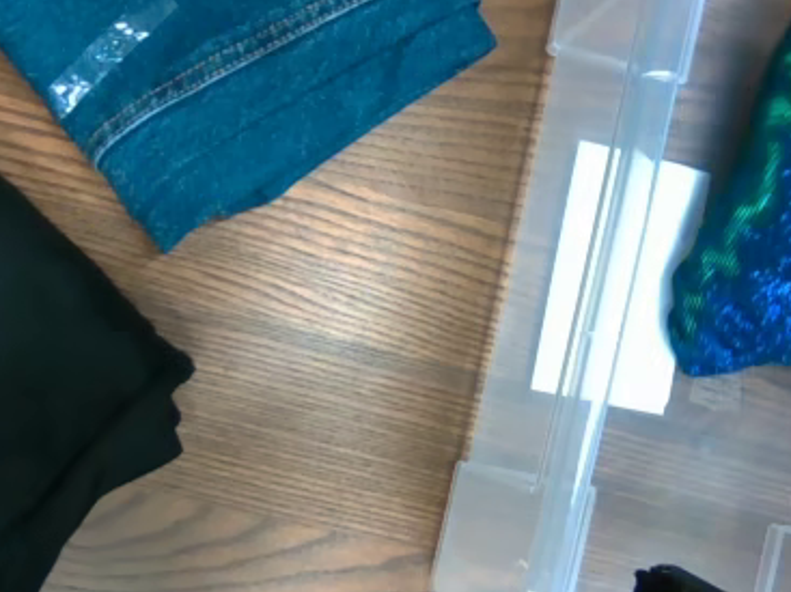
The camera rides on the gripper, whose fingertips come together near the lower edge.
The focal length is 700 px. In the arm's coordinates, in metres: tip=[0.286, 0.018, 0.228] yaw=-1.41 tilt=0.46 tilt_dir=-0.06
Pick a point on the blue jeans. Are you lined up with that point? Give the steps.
Blue jeans: pixel (218, 63)
Where the gripper would land: (246, 408)
Gap right in the picture: about -0.014 m
Gap up in the picture: about 0.144 m
Picture right, in the arm's axes = (cos(yaw), sin(yaw)) = (cos(-1.41), sin(-1.41)) = (0.160, -0.987)
Picture up, in the arm's axes = (-sin(yaw), cos(yaw)) = (0.987, 0.160)
Move = gap right * picture right + gap up * picture up = -0.014 * (0.160, -0.987) + 0.144 * (0.987, 0.160) = (0.140, 0.037) m
Goal = tip + move = (0.286, 0.018) + (0.140, 0.037) = (0.426, 0.055) m
Length of the move = sqrt(0.140^2 + 0.037^2) = 0.145 m
Lined up (within 0.02 m)? 0.145 >= 0.02, so no
